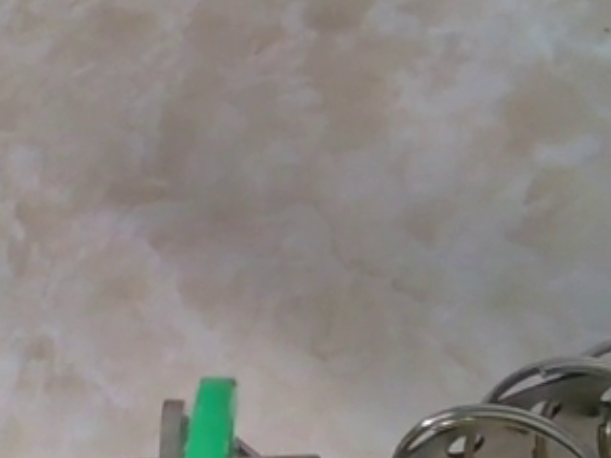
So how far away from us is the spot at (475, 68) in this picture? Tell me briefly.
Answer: The depth of the spot at (475, 68) is 41.0 cm.
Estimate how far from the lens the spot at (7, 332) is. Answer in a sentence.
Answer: From the lens, the spot at (7, 332) is about 40.9 cm away.
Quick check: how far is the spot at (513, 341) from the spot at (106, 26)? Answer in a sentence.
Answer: The 3D distance between the spot at (513, 341) and the spot at (106, 26) comes to 32.8 cm.
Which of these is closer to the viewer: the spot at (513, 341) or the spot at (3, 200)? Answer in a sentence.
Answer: Between the spot at (3, 200) and the spot at (513, 341), the nearer to the camera turns out to be the spot at (513, 341).
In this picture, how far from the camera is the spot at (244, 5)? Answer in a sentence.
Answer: The spot at (244, 5) appears at a camera distance of 48.7 cm.
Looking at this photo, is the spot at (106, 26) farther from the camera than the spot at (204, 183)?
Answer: Yes.
